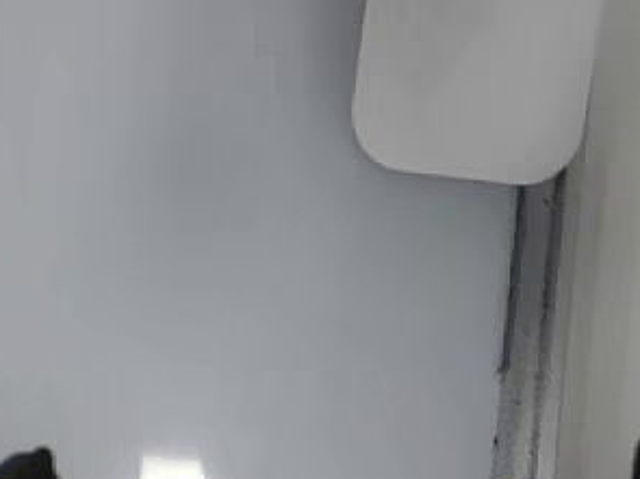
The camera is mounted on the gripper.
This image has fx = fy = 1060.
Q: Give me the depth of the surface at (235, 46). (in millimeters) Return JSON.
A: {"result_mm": 305}
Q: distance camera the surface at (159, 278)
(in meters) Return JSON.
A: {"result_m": 0.304}
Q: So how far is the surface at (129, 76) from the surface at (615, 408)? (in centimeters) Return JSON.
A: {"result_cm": 17.0}
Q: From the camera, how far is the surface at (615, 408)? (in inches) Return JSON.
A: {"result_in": 12.2}
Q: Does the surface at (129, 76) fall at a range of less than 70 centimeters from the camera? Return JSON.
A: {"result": true}
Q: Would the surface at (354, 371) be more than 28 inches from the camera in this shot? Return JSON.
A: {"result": false}
